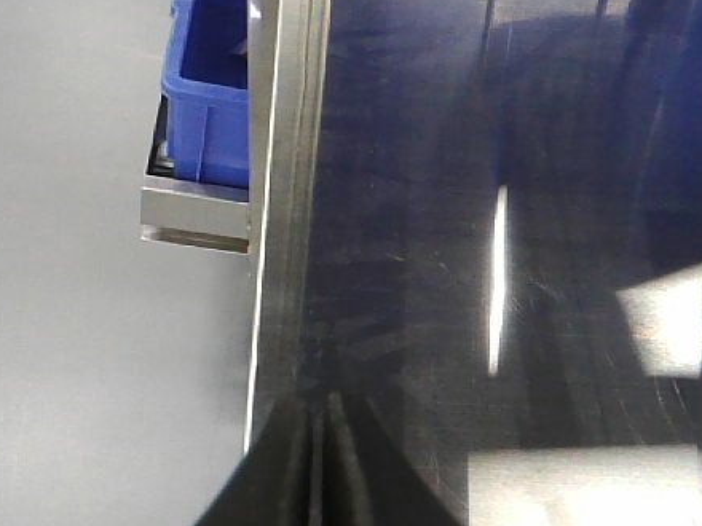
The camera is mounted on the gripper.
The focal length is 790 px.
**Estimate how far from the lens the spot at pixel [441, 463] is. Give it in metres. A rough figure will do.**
Approx. 0.29 metres.

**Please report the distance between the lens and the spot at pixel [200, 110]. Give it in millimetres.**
Approx. 891 millimetres.

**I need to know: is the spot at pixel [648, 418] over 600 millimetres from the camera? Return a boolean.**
False

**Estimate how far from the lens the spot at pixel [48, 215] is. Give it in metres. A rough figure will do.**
Approx. 1.33 metres.

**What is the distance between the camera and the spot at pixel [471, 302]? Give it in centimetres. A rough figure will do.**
Approx. 32 centimetres.

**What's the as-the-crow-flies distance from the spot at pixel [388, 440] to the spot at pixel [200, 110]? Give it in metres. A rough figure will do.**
Approx. 0.83 metres.

